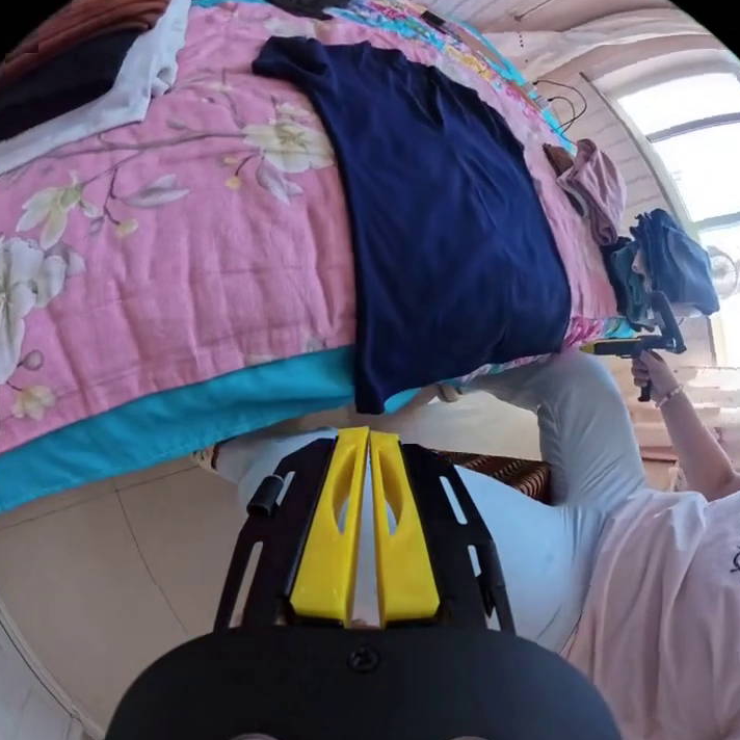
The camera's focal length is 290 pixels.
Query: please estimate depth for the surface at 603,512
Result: 293mm or so.
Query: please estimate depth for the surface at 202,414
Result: 227mm or so.
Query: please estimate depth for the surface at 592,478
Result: 379mm or so.
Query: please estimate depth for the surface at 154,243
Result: 185mm or so.
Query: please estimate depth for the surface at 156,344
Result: 186mm or so.
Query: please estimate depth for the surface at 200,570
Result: 529mm or so.
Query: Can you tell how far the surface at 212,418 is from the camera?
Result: Roughly 237mm from the viewpoint.
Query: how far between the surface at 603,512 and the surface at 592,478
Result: I'd say 99mm.
